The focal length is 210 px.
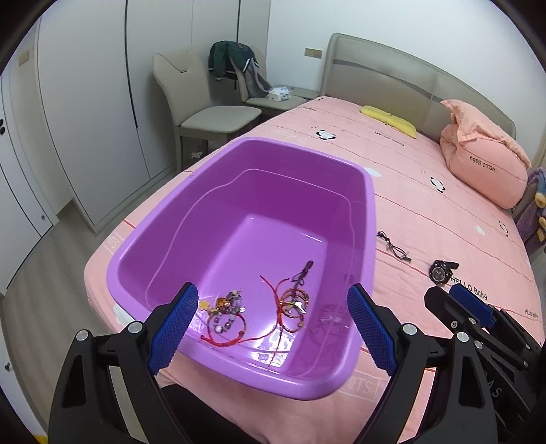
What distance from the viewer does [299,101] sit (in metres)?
1.35

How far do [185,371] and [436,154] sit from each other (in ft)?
5.51

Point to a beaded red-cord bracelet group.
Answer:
(227, 316)

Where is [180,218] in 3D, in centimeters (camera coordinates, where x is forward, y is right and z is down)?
(26.4, -12.7, -1.5)

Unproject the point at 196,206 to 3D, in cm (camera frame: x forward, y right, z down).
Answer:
(29.3, -11.4, -3.3)

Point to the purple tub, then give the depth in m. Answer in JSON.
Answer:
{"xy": [369, 219], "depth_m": 0.248}

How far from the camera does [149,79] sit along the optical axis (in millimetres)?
821

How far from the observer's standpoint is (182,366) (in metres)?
0.25

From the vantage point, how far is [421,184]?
2.358ft

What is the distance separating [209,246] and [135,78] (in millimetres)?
1149

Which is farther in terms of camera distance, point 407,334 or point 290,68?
point 290,68

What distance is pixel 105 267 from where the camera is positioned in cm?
35.7

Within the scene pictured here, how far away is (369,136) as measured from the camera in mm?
983

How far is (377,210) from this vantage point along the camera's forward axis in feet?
1.84

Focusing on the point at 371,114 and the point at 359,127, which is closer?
the point at 359,127

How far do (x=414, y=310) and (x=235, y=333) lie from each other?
36.3cm

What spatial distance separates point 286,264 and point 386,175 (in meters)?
0.58

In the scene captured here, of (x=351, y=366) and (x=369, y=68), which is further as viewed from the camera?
(x=369, y=68)

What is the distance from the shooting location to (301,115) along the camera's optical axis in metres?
1.05
